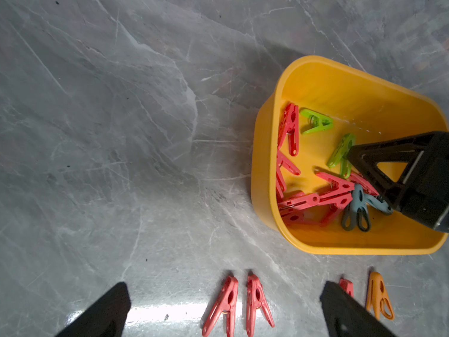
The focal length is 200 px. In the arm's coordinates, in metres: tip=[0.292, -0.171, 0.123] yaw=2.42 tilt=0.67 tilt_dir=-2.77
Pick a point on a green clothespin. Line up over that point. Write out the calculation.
Green clothespin: pixel (338, 157)
Spot straight below the gripper: (192, 245)
Offset right in the picture ≈ 0.180 m
Offset up in the picture ≈ 0.093 m
Picture right, in the arm's axes = (cos(yaw), sin(yaw)) = (cos(2.42), sin(2.42)) = (-0.751, 0.661)
Picture up, in the arm's axes = (-sin(yaw), cos(yaw)) = (-0.661, -0.751)
Move = offset right × picture right + offset up × picture up = 0.180 × (-0.751, 0.661) + 0.093 × (-0.661, -0.751) = (-0.197, 0.049) m
Target = tip + move = (0.292, -0.171) + (-0.197, 0.049) = (0.095, -0.122) m
Distance to move = √((-0.197)² + 0.049²) = 0.203 m
Lined up to begin with (within 0.02 m)? 0.203 ≥ 0.02, so no
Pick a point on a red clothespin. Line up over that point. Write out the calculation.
Red clothespin: pixel (257, 302)
Spot straight below the gripper: (192, 245)
Offset right in the picture ≈ 0.067 m
Offset up in the picture ≈ -0.056 m
Picture right, in the arm's axes = (cos(yaw), sin(yaw)) = (cos(2.42), sin(2.42)) = (-0.751, 0.661)
Picture up, in the arm's axes = (-sin(yaw), cos(yaw)) = (-0.661, -0.751)
Move = offset right × picture right + offset up × picture up = 0.067 × (-0.751, 0.661) + (-0.056) × (-0.661, -0.751) = (-0.013, 0.086) m
Target = tip + move = (0.292, -0.171) + (-0.013, 0.086) = (0.279, -0.085) m
Distance to move = √((-0.013)² + 0.086²) = 0.087 m
Lined up to begin with (within 0.02 m)? 0.087 ≥ 0.02, so no
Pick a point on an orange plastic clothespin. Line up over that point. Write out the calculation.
Orange plastic clothespin: pixel (378, 297)
Spot straight below the gripper: (192, 245)
Offset right in the picture ≈ 0.239 m
Offset up in the picture ≈ -0.075 m
Picture right, in the arm's axes = (cos(yaw), sin(yaw)) = (cos(2.42), sin(2.42)) = (-0.751, 0.661)
Picture up, in the arm's axes = (-sin(yaw), cos(yaw)) = (-0.661, -0.751)
Move = offset right × picture right + offset up × picture up = 0.239 × (-0.751, 0.661) + (-0.075) × (-0.661, -0.751) = (-0.130, 0.214) m
Target = tip + move = (0.292, -0.171) + (-0.130, 0.214) = (0.162, 0.043) m
Distance to move = √((-0.130)² + 0.214²) = 0.250 m
Lined up to begin with (within 0.02 m)? 0.250 ≥ 0.02, so no
